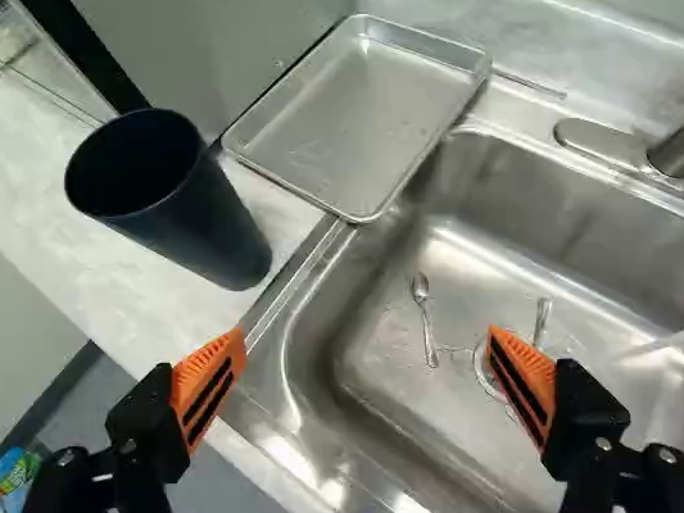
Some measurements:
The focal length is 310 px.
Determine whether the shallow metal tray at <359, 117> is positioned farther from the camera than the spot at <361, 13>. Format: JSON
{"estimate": false}

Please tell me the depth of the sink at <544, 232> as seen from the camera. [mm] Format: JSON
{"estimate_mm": 426}

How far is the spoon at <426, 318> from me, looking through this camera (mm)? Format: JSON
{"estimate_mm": 491}

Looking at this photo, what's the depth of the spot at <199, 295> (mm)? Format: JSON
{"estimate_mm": 326}

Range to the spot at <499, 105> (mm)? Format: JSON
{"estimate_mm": 386}

